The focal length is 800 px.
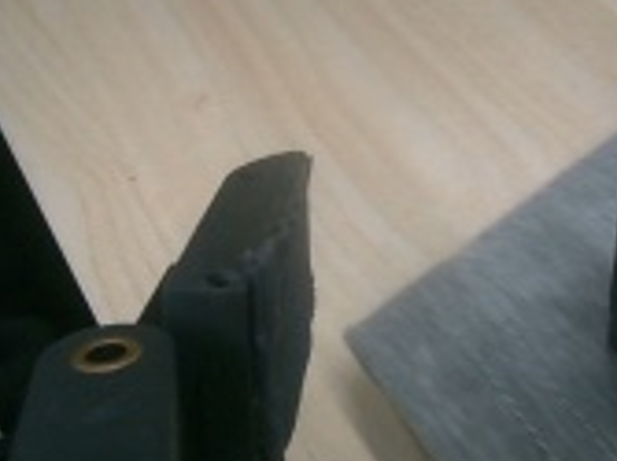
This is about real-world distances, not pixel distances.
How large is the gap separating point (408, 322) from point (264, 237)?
0.059 meters

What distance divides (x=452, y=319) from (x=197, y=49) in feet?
0.254

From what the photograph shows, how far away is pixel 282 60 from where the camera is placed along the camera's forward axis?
15.9 cm

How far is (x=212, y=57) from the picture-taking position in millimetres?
163

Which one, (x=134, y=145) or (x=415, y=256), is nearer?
(x=415, y=256)

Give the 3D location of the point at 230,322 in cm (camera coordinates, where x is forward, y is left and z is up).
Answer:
(7.1, 0.6, -0.8)

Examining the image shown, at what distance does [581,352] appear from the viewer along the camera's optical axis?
0.123 m

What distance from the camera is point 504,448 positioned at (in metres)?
0.119

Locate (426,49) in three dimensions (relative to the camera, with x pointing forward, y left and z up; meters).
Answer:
(0.154, -0.023, 0.036)

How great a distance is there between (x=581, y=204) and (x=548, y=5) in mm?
45

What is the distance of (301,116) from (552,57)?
0.049 metres

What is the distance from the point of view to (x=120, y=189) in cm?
15.4

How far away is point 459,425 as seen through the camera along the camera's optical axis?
122 mm

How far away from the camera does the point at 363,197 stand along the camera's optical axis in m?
0.143

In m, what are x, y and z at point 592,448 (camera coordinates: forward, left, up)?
(0.117, -0.042, -0.032)

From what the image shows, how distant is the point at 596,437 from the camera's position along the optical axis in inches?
4.62

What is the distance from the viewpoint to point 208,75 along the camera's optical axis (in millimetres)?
162

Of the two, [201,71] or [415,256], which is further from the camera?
[201,71]

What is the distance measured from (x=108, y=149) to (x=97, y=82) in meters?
0.017

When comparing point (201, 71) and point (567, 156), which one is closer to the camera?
point (567, 156)
